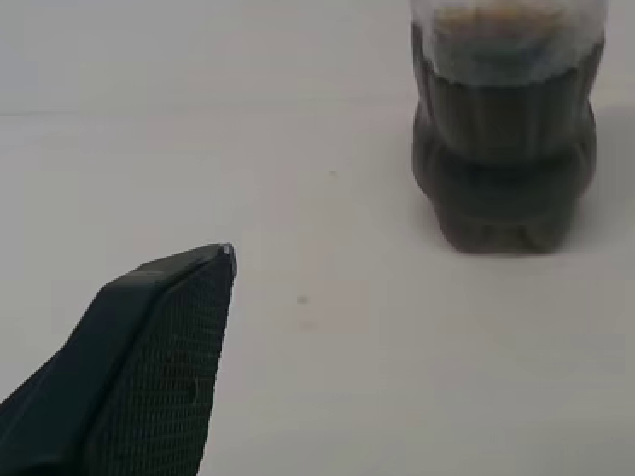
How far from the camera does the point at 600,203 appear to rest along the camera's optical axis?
0.219 m

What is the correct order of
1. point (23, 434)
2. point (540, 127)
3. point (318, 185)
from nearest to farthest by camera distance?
point (23, 434), point (540, 127), point (318, 185)

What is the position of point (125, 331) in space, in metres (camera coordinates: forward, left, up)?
(0.072, 0.019, -0.009)

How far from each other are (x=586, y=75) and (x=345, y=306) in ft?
0.323

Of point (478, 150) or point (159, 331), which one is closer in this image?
point (159, 331)

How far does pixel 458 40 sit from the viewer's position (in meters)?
0.174

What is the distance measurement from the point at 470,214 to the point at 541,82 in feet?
0.153

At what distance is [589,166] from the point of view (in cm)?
20.4

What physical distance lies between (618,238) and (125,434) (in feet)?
0.591

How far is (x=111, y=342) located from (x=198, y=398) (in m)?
0.021

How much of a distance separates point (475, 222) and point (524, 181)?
0.021 metres

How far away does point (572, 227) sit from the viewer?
0.215 m

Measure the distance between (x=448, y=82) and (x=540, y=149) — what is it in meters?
0.034

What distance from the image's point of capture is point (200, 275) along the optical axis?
0.296 feet

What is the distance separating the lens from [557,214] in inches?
8.02

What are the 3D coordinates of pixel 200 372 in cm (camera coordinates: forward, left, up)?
(9.0, 1.5, -1.7)

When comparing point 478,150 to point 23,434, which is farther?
point 478,150

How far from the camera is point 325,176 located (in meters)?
0.257

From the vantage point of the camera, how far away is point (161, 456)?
7.6 centimetres

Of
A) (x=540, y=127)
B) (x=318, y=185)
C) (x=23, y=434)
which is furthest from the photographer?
(x=318, y=185)

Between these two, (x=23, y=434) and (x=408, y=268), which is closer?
(x=23, y=434)

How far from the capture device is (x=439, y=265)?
8.49 inches

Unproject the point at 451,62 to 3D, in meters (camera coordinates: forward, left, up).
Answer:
(0.179, -0.036, 0.048)
